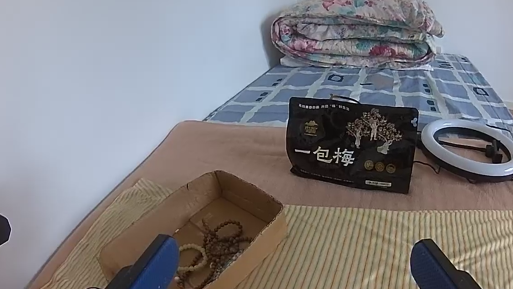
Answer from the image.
Is the black snack pouch's width bigger than 12 centimeters? Write 1 for yes and 0 for no. 1
Tell me which of the black snack pouch and the striped cloth is more distant from the lens. The black snack pouch.
Can u tell how long the black snack pouch is Around 23.5 centimeters.
